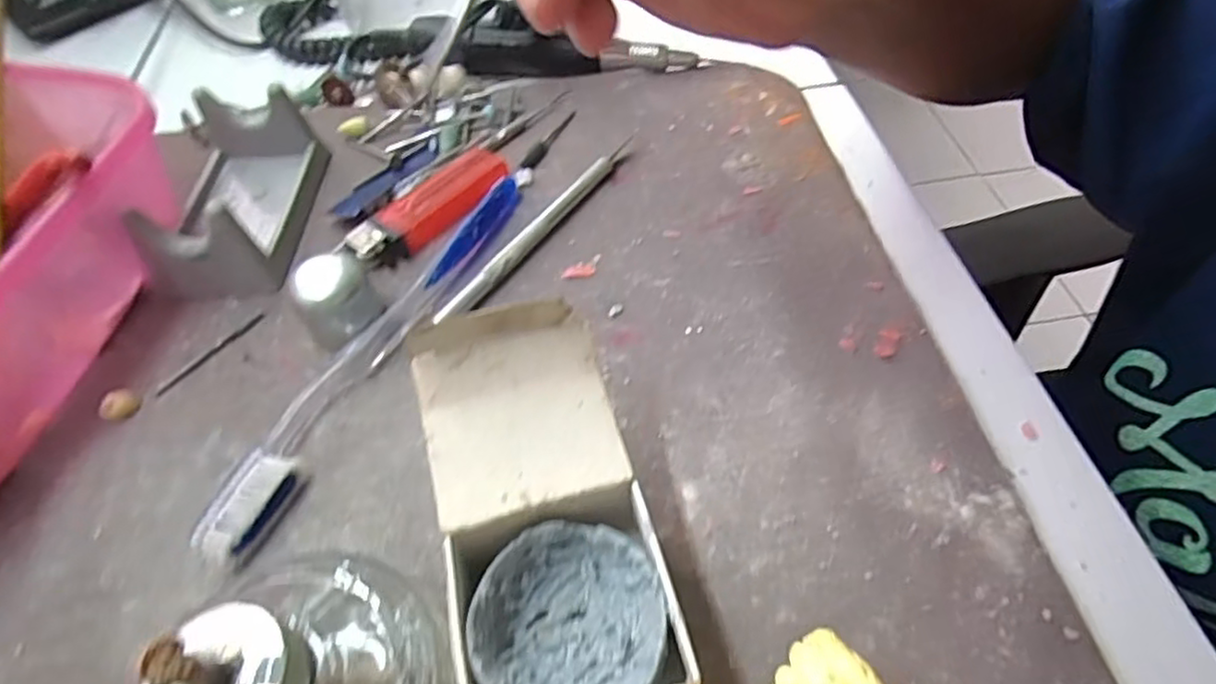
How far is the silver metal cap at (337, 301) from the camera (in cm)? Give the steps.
Edges: (312, 257), (357, 335)
True size across the line of sight ≈ 3.5 cm
Size in the image = sqrt((357 - 312)^2 + (335 - 257)^2) = 90 px
Focal length ≈ 680 px
Depth = focal length * true size / size in the image = 680 * 3.5 / 90 = 26.4 cm
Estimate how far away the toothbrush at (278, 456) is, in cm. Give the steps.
Edges: (497, 181), (206, 562)
True size across the line of sight ≈ 18.4 cm
Size in the image = sqrt((497 - 206)^2 + (562 - 181)^2) = 479 px
Depth = focal length * true size / size in the image = 680 * 18.4 / 479 = 26.1 cm
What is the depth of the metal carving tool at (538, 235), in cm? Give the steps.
Edges: (449, 318), (630, 137)
True size across the line of sight ≈ 11.1 cm
Size in the image = sqrt((630 - 449)^2 + (318 - 137)^2) = 256 px
Depth = focal length * true size / size in the image = 680 * 11.1 / 256 = 29.5 cm
